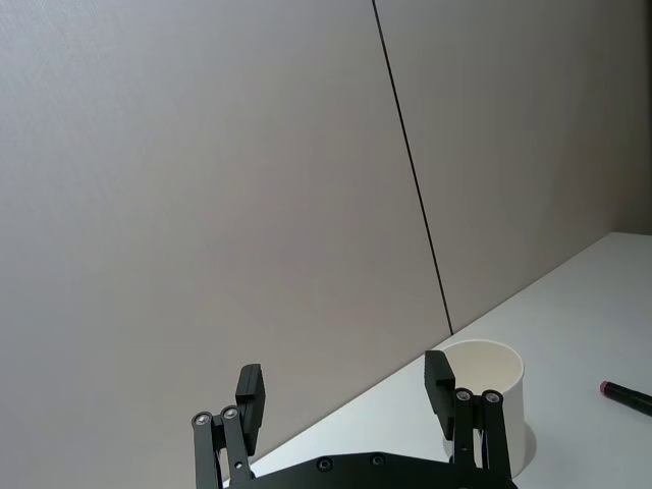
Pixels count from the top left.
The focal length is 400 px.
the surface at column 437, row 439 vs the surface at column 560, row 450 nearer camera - the surface at column 560, row 450
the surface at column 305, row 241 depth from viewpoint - 49 cm
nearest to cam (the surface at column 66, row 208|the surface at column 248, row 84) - the surface at column 66, row 208
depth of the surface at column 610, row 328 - 54 cm
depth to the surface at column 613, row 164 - 76 cm
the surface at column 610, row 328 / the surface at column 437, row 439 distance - 29 cm
